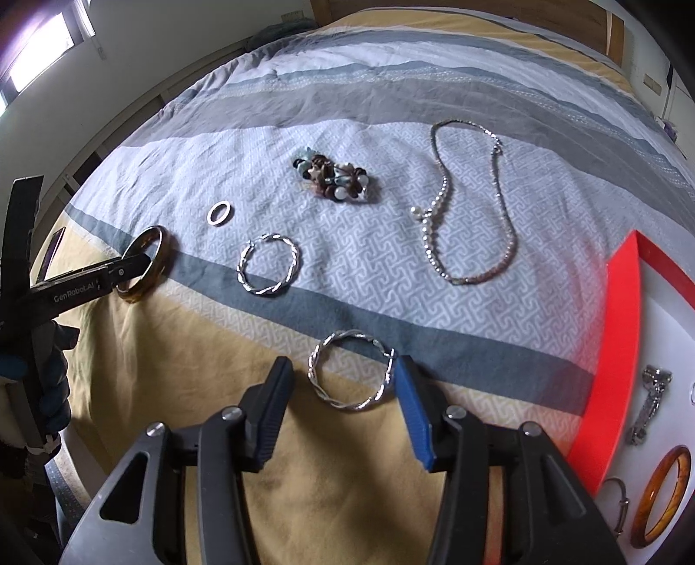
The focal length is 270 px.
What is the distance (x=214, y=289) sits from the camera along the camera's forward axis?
155 millimetres

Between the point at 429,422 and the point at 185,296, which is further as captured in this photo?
the point at 185,296

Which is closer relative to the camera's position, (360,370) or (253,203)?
(360,370)

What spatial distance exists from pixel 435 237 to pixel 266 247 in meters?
0.100

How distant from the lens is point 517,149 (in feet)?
0.532

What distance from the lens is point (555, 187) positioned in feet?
0.456

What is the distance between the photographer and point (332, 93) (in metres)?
0.281

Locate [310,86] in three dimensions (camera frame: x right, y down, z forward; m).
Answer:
(-0.051, -0.315, 0.317)

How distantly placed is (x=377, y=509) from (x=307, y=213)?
166 mm

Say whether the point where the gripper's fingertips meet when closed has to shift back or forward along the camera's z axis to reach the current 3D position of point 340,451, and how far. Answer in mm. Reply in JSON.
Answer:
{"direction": "back", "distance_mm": 32}

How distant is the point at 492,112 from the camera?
196mm

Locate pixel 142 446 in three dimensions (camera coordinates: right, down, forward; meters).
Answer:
(-0.060, 0.046, 0.052)

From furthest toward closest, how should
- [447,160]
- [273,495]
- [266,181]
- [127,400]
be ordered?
1. [266,181]
2. [447,160]
3. [127,400]
4. [273,495]

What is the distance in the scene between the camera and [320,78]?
0.335m

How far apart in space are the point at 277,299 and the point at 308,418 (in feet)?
0.213

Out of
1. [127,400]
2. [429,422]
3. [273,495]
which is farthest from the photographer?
[127,400]

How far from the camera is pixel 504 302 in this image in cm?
11.1

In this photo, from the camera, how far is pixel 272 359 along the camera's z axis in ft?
0.411

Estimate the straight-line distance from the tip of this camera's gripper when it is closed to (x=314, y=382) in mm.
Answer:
20

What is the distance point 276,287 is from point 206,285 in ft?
0.176

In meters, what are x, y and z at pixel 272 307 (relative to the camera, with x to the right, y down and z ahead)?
(-0.038, 0.008, 0.140)

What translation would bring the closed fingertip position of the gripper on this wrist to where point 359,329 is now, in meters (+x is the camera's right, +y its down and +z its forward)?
(0.006, -0.019, -0.006)

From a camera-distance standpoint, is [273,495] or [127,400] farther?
[127,400]

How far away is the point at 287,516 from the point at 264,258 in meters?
0.141

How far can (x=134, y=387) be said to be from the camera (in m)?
0.129

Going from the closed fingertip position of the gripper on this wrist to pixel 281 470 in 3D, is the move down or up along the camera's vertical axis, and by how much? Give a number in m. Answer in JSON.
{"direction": "down", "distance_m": 0.042}

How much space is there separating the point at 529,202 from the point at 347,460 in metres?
0.182
